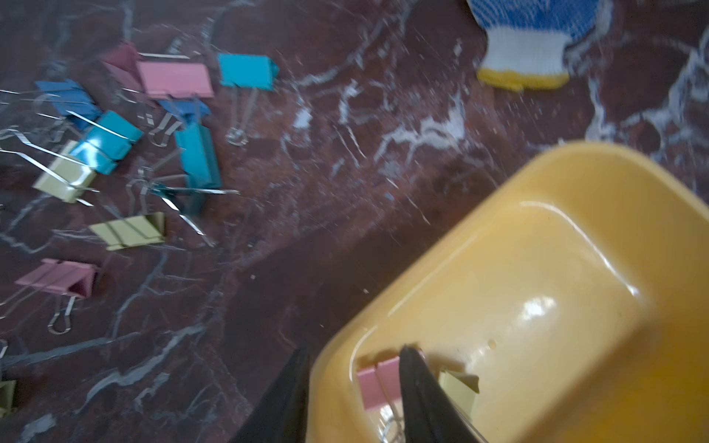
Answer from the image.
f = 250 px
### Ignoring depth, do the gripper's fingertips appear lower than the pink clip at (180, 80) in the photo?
Yes.

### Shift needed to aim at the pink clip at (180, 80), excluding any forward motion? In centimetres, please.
Needs 15.5 centimetres to the left and 9.2 centimetres up to point at the pink clip at (180, 80).

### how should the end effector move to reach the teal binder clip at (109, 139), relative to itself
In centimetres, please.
The move is 22.7 centimetres to the left, 4.6 centimetres up and 17.6 centimetres forward.

